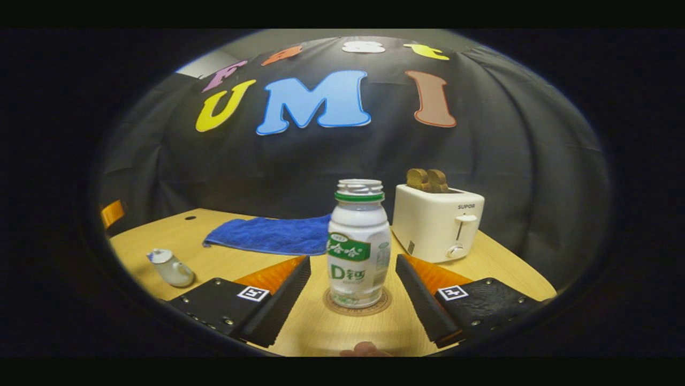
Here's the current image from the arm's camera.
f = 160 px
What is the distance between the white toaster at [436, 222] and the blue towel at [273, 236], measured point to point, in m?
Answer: About 0.326 m.
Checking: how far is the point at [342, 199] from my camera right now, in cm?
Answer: About 13.9 cm.
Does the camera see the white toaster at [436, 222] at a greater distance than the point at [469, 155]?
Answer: No.
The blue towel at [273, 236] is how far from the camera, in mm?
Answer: About 333 mm.
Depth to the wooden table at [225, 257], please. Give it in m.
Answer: About 0.253 m.
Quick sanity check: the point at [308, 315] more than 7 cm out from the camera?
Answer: Yes.
